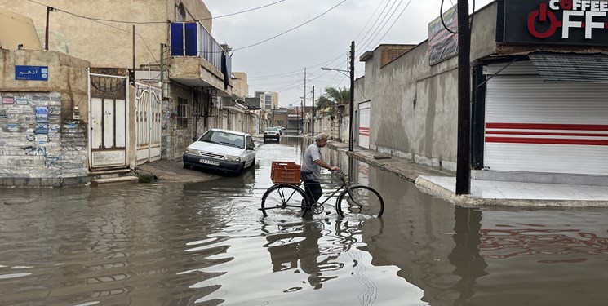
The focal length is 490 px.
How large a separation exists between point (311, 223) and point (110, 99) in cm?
805

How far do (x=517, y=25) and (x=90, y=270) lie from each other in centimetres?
1241

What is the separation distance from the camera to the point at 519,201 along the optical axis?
10500mm

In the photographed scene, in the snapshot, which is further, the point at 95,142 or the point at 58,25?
the point at 58,25

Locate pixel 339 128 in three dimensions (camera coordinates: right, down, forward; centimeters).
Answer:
(364, -254, 5050)

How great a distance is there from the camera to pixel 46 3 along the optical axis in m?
18.6

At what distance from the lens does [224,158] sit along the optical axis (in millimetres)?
15352

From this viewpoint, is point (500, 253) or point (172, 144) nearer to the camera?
point (500, 253)

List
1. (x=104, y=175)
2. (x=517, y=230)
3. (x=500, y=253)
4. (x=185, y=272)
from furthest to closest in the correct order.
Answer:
1. (x=104, y=175)
2. (x=517, y=230)
3. (x=500, y=253)
4. (x=185, y=272)

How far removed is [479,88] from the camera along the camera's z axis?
14.2 m

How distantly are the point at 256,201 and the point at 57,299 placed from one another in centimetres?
608

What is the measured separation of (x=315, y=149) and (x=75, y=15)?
14465 mm

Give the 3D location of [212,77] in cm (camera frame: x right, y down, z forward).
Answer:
(-421, -350, 2245)

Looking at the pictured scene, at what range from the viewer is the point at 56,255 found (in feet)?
19.5

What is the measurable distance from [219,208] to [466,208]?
16.5ft

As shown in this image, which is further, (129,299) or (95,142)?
(95,142)

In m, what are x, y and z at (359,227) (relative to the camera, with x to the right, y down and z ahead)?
(0.91, 1.21, 7.97)

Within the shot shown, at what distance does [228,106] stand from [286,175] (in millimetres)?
27271

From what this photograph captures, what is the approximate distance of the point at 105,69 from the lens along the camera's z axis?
13766mm

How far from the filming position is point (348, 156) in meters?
28.8

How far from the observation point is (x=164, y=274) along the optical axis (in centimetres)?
524

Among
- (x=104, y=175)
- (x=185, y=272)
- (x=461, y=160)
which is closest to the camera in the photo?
(x=185, y=272)

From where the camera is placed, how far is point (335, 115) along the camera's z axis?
52188mm
